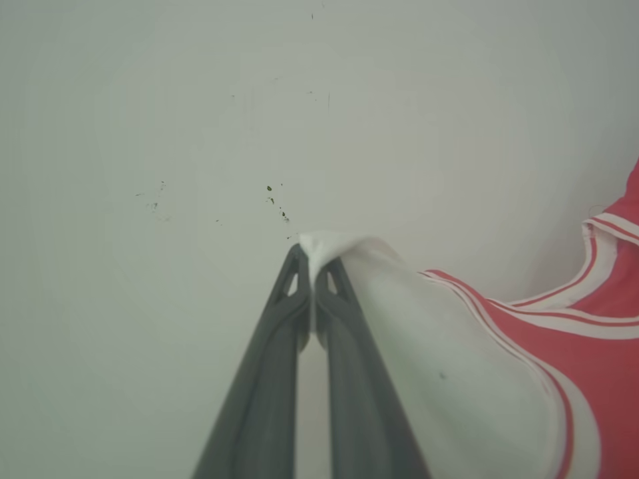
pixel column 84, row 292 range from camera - 11.1 inches
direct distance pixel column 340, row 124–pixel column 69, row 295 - 11.3 inches
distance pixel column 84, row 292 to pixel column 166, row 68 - 8.2 inches
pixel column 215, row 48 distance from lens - 11.1 inches
